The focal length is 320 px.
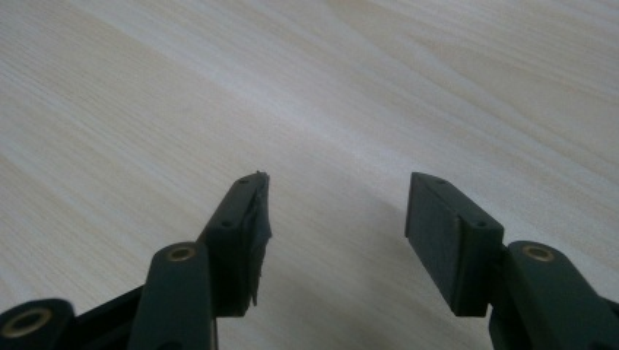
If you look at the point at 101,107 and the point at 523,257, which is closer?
the point at 523,257

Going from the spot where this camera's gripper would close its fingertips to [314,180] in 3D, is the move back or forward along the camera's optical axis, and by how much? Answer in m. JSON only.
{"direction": "forward", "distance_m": 0.023}

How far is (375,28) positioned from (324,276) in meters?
0.114

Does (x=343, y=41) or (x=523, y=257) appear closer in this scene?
(x=523, y=257)

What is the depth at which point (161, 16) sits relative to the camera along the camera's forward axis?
15.7 cm

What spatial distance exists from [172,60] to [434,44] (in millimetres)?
123

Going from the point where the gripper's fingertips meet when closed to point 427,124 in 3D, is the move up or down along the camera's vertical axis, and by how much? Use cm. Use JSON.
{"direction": "up", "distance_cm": 3.0}

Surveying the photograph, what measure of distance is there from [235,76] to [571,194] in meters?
0.151

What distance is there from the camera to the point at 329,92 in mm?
143

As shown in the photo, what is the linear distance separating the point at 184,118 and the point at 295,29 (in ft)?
0.220

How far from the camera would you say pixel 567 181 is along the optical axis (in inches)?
4.98

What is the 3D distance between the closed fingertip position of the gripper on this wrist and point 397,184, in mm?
35

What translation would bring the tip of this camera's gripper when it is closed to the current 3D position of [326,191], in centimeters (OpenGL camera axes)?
(-0.1, 0.2, -2.1)

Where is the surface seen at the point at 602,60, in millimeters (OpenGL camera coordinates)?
(126, 50, -135)

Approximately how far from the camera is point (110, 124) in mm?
148

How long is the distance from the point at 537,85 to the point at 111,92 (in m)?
0.195

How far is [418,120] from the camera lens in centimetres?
13.7

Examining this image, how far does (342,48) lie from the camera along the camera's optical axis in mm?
147

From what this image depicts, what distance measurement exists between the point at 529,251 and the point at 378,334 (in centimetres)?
7.2

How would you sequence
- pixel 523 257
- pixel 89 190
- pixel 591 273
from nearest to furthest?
pixel 523 257, pixel 591 273, pixel 89 190

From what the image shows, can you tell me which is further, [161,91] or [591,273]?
[161,91]

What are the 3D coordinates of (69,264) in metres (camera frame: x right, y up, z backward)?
(-0.103, -0.038, -0.136)

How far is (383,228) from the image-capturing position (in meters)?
0.129

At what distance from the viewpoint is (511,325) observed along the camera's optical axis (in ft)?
0.211

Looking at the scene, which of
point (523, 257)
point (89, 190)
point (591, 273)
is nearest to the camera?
point (523, 257)

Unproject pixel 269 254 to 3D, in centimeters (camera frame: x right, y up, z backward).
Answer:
(-1.6, -3.2, -13.0)

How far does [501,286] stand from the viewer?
69 millimetres
